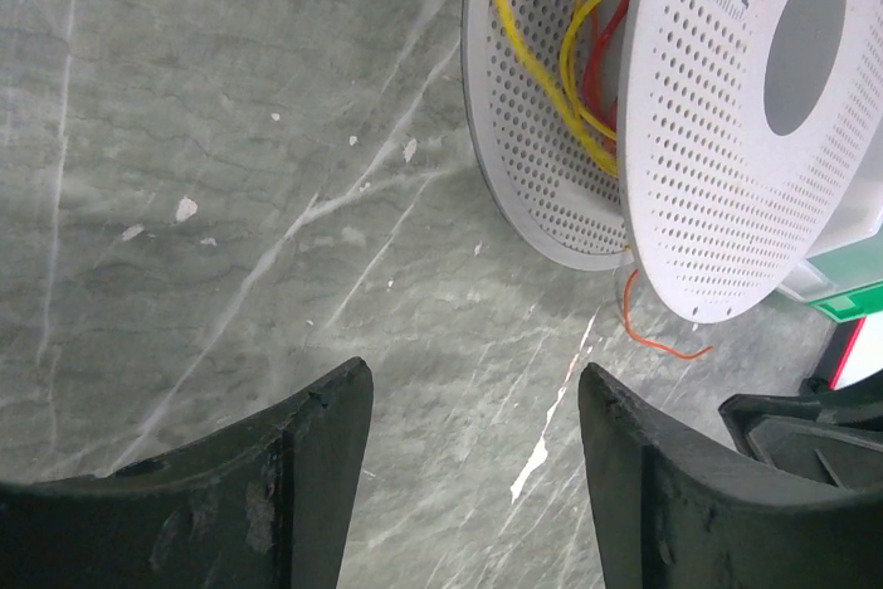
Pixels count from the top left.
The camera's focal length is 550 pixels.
1. Tell me which way, left or right, the TCP should go for the perforated disc near (x=759, y=79).
right
2. Along the approach direction, how far must the gripper still advance to reach the perforated disc near (x=759, y=79) in mm? Digits only.
79
